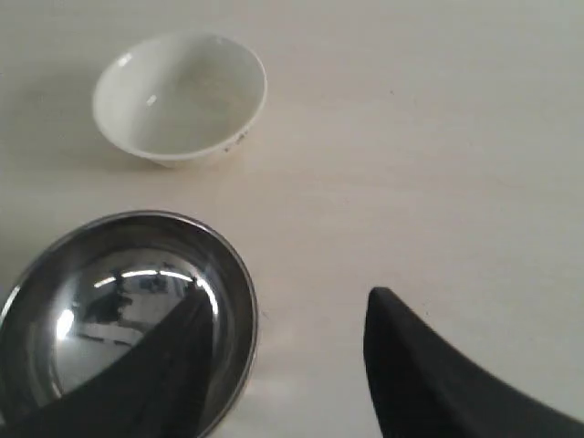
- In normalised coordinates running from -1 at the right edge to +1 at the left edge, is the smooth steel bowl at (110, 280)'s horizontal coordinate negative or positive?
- positive
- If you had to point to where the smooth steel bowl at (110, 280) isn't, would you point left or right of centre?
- right
